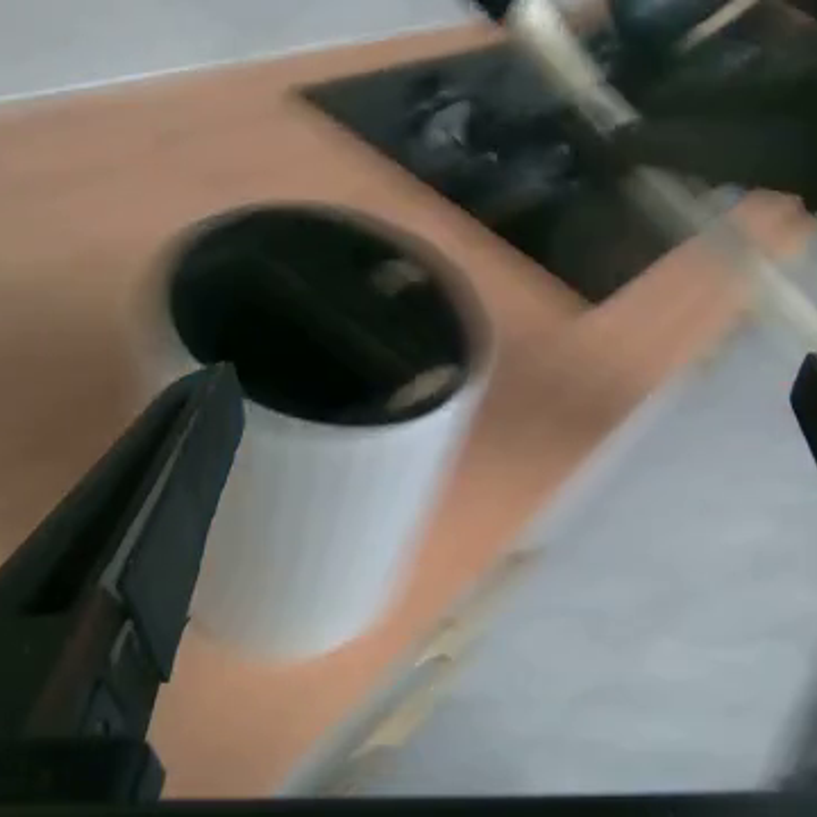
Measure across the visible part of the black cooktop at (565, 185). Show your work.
Actual span ≈ 39.9 cm
Edges: (397, 66), (661, 253)
Apparent span = √((661 − 397)² + (253 − 66)²) = 324 px
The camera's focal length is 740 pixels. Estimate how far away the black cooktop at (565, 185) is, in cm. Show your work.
Distance = focal length × actual span ÷ apparent span = 740 × 39.9 ÷ 324 = 91.1 cm
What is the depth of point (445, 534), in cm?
50.5
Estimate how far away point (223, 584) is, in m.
0.32
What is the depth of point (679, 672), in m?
1.61
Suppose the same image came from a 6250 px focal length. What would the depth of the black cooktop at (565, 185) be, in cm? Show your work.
Distance = focal length × actual span ÷ apparent span = 6250 × 39.9 ÷ 324 = 769.7 cm
